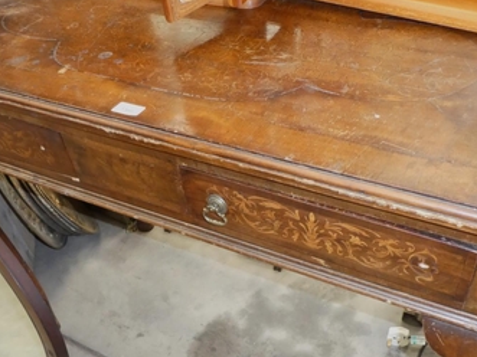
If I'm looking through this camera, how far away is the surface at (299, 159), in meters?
0.92
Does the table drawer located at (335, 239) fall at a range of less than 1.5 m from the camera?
yes
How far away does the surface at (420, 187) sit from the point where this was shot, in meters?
0.88
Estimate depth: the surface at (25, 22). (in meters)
1.27
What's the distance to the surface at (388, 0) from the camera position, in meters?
1.15
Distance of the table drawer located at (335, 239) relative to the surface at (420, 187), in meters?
0.14
